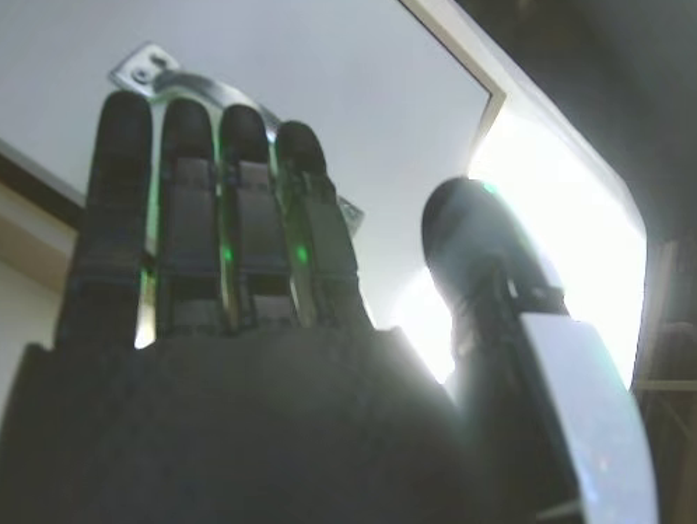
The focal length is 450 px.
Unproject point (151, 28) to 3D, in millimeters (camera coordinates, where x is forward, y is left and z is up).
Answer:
(229, 101, 119)

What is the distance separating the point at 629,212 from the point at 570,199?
194 millimetres

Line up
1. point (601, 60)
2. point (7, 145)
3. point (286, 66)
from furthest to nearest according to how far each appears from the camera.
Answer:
1. point (601, 60)
2. point (286, 66)
3. point (7, 145)

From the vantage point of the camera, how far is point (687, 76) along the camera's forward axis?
73.3cm

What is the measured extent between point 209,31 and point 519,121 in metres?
0.57

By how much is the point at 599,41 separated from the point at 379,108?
0.67m

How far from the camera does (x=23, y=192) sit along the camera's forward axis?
0.676 feet

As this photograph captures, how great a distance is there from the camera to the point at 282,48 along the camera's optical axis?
280mm

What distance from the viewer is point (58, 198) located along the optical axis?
21.2 cm

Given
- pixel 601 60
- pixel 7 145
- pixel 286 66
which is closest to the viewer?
pixel 7 145

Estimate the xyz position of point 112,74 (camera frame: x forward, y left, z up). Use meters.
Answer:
(0.207, 0.109, 0.086)

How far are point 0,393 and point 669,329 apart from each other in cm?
308.4

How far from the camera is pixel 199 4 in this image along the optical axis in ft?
0.82

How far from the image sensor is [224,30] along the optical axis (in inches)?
10.13

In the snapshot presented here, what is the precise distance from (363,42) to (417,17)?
68mm

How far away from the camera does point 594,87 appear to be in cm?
83.6

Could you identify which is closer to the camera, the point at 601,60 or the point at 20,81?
the point at 20,81

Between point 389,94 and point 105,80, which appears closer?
point 105,80

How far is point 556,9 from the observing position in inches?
29.94

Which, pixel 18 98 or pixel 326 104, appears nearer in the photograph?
pixel 18 98

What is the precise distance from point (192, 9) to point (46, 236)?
0.473 feet

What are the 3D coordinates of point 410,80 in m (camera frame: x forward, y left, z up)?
(0.337, -0.047, 0.136)

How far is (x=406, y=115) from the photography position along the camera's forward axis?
0.33 meters
